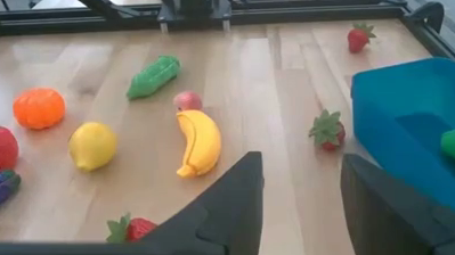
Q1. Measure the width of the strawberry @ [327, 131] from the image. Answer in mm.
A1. 34

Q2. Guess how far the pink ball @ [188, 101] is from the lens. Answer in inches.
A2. 16.9

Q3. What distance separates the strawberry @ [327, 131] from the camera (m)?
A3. 0.383

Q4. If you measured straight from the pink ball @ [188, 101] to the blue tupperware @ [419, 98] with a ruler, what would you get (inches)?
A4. 10.5

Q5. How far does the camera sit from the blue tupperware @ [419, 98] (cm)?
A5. 43.0

